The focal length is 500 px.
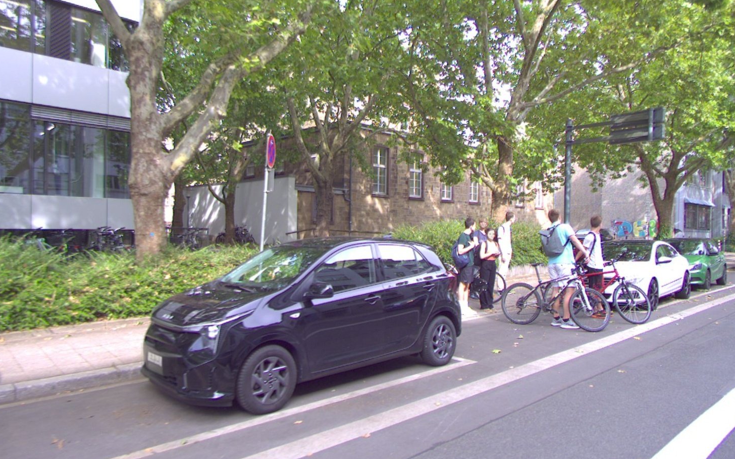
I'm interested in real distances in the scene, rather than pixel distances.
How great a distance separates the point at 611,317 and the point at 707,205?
151 ft

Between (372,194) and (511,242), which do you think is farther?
(372,194)

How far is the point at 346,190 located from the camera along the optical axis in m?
30.4

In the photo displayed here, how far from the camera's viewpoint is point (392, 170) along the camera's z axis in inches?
1322

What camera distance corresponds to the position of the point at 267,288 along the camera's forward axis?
451cm

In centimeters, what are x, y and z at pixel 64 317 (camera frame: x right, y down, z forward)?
(-413, 115, 663)

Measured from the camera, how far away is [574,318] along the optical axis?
27.8 ft

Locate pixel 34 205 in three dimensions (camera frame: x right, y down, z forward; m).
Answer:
(-11.67, -0.81, 17.01)

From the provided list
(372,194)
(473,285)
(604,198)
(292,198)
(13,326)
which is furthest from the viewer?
(604,198)

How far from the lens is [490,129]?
1524 centimetres

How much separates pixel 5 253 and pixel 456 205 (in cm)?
3412

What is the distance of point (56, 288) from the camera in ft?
22.7

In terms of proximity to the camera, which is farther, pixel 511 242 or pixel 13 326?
pixel 511 242

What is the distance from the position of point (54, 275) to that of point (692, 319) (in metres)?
10.5

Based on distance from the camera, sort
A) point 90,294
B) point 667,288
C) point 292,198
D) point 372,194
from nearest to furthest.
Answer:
point 90,294 → point 667,288 → point 292,198 → point 372,194

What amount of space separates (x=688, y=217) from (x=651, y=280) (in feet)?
126

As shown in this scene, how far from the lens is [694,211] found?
43918 millimetres

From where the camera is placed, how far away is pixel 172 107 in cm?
859

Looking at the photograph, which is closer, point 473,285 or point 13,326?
point 13,326

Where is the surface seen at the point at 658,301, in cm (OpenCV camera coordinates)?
(586, 140, 1042)

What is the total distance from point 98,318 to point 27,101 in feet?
45.4

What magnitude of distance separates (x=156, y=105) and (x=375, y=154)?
24.8 meters

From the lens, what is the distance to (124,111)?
1913 centimetres
